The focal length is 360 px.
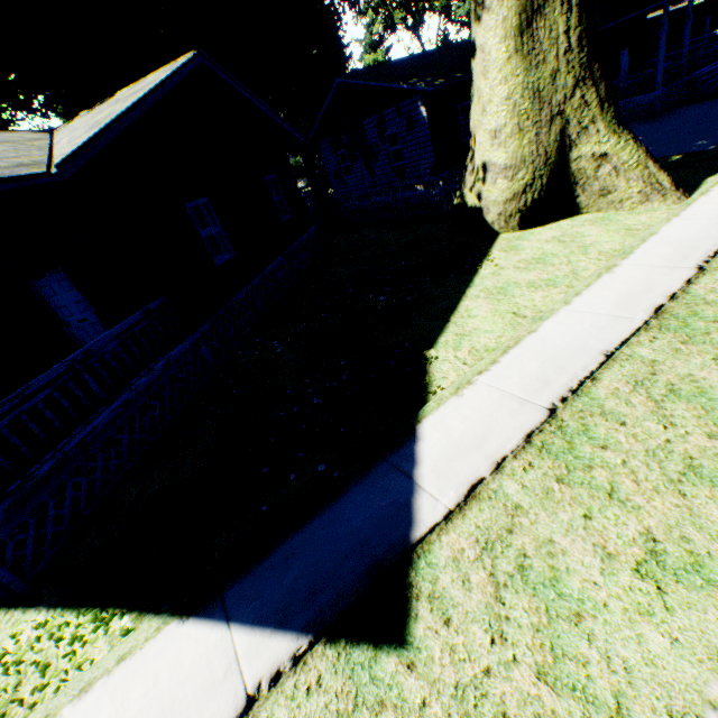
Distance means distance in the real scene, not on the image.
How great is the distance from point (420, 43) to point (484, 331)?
6811 cm

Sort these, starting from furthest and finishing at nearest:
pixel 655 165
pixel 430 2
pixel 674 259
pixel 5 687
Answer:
pixel 430 2 → pixel 655 165 → pixel 674 259 → pixel 5 687

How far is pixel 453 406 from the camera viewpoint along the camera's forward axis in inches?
190

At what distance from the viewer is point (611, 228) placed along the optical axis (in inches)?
326

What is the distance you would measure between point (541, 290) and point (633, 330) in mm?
2200

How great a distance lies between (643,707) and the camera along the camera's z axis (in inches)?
83.6

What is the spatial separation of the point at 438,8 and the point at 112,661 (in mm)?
68261

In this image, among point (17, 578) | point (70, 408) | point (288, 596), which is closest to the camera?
point (288, 596)

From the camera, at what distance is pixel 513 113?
895cm

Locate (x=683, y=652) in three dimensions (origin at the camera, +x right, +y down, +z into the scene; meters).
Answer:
(2.04, 1.85, 2.26)

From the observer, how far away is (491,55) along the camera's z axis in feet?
28.5

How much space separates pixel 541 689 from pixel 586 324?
15.2ft

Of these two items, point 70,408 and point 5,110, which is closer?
point 70,408

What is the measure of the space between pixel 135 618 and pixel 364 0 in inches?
2738

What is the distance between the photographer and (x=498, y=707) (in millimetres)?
2314

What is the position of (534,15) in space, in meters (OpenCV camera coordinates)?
(3.95, -7.74, 8.09)

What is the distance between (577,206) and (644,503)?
9033 mm

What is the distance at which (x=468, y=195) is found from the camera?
11234mm

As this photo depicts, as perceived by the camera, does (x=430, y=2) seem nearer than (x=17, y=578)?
No

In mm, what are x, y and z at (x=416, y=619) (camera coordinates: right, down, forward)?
(462, 2087, 2873)

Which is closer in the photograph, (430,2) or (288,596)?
(288,596)

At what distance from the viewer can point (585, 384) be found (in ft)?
14.4

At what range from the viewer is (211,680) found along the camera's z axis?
299 centimetres
